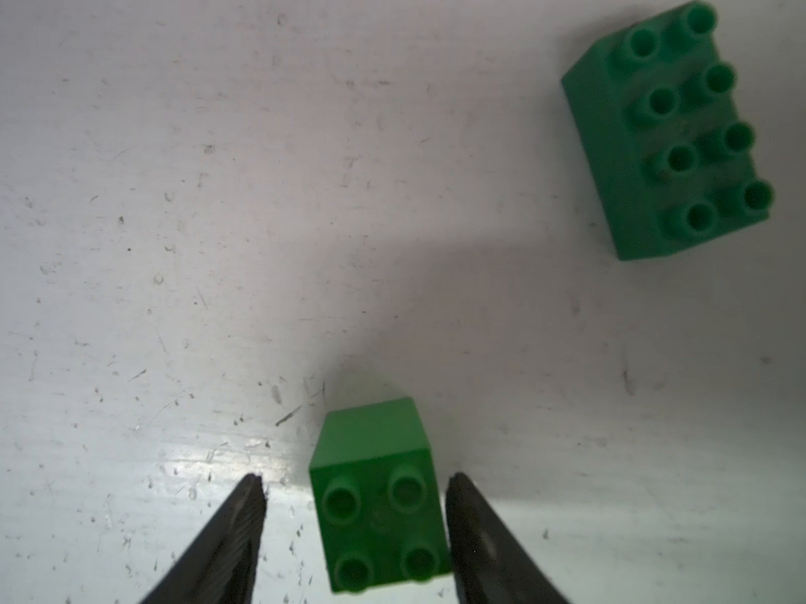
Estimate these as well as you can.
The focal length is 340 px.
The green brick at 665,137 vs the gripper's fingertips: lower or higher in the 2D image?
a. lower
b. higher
b

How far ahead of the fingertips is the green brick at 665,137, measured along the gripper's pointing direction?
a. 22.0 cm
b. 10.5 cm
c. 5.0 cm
c

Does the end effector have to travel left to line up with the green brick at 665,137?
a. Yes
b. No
b

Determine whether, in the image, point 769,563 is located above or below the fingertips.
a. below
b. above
a

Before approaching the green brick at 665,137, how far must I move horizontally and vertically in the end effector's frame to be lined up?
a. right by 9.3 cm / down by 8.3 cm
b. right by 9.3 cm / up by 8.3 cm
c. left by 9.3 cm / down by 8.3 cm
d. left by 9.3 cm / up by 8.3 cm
b

